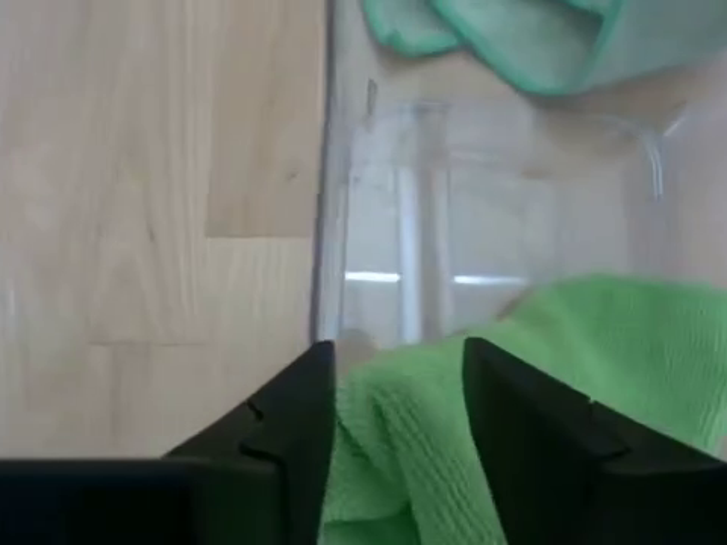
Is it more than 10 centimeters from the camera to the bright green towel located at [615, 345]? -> yes
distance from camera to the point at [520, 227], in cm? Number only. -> 22.3
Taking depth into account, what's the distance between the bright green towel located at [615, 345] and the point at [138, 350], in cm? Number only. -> 19.2
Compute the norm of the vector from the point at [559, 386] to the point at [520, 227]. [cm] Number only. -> 15.2
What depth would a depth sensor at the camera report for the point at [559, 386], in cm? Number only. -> 8.1
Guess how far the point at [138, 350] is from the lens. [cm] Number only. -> 20.3
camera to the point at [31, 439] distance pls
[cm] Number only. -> 19.3
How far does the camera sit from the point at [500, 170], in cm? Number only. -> 22.7
